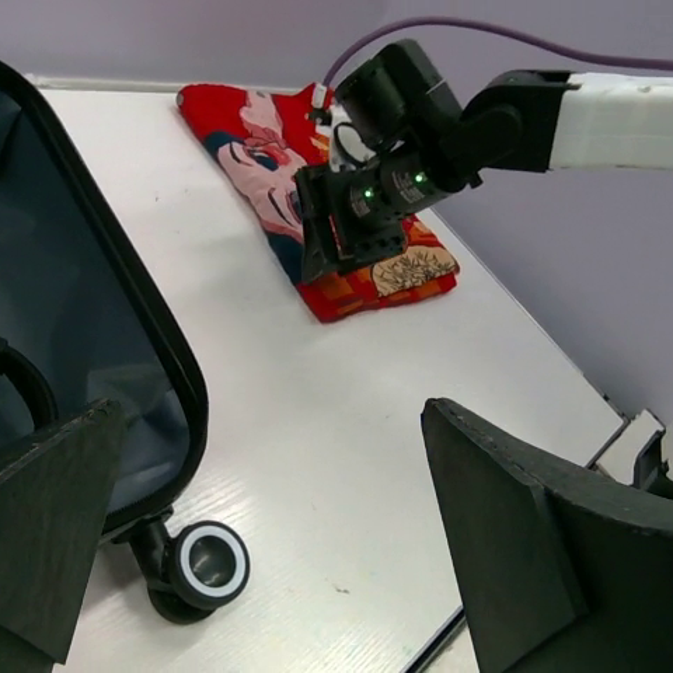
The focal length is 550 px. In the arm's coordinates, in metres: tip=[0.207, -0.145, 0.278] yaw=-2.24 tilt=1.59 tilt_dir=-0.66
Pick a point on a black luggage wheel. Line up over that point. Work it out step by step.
Black luggage wheel: pixel (209, 562)
Where the gripper would land: (101, 632)
Offset right in the picture ≈ 0.054 m
Offset up in the picture ≈ 0.039 m
Picture right, in the arm's axes = (cos(yaw), sin(yaw)) = (cos(-2.24), sin(-2.24)) = (-0.620, -0.784)
Picture up, in the arm's axes = (-sin(yaw), cos(yaw)) = (0.784, -0.620)
Move = offset right × picture right + offset up × picture up = 0.054 × (-0.620, -0.784) + 0.039 × (0.784, -0.620) = (-0.003, -0.067) m
Goal = tip + move = (0.207, -0.145) + (-0.003, -0.067) = (0.204, -0.212) m
Distance to move = √((-0.003)² + (-0.067)²) = 0.067 m
Lined up before moving (within 0.02 m)? 0.067 ≥ 0.02, so no
